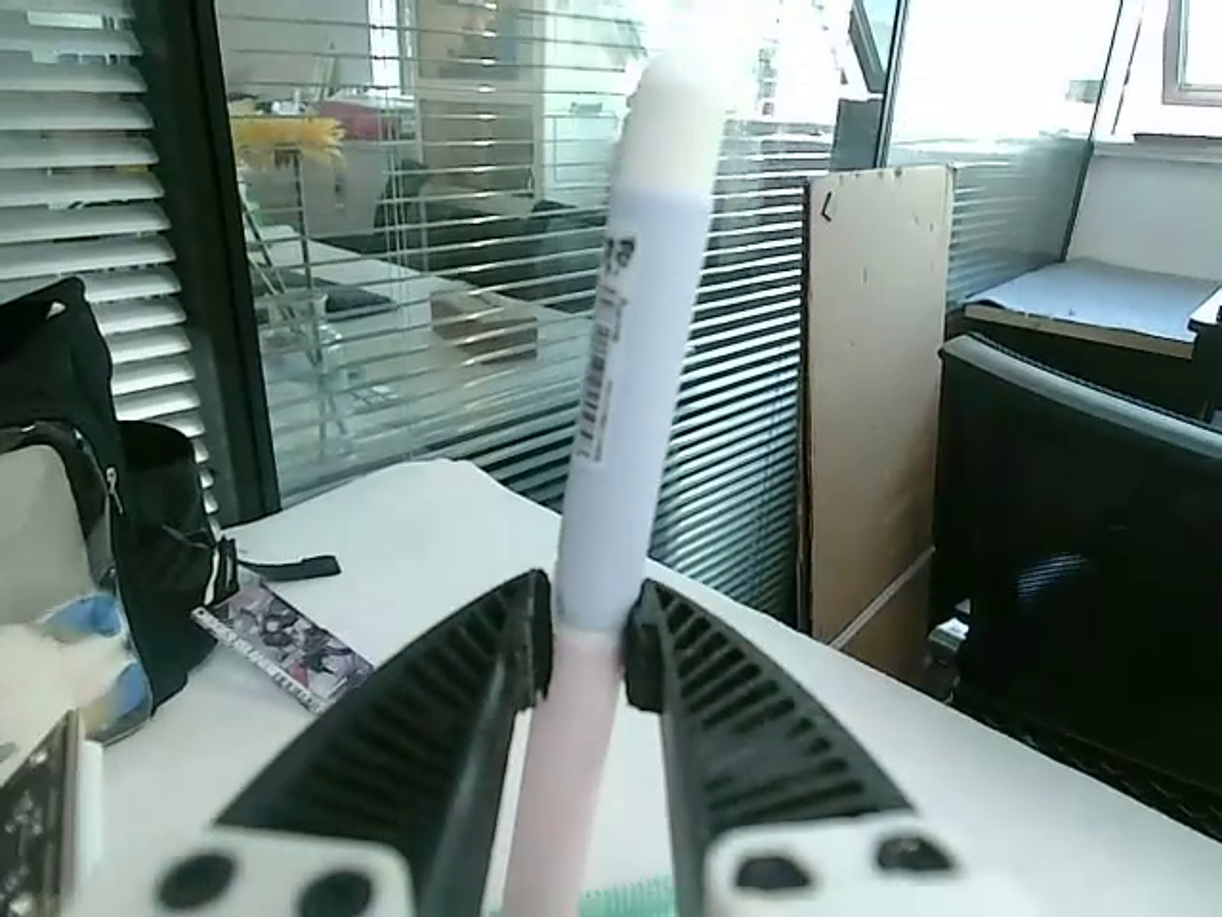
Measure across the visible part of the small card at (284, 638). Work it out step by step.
Actual size ~ 4.4 cm
Edges: (262, 669), (303, 614)
Apparent size = sqrt((303 - 262)**2 + (669 - 614)**2) = 69 px
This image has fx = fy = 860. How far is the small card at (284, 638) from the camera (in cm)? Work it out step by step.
Distance from the camera = focal length * actual size / apparent size = 860 * 4.4 / 69 = 54.8 cm
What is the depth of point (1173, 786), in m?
0.576
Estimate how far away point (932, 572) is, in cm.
142.5
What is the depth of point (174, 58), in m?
0.557
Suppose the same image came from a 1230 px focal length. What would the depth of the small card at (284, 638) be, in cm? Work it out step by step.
Distance from the camera = focal length * actual size / apparent size = 1230 * 4.4 / 69 = 78.4 cm
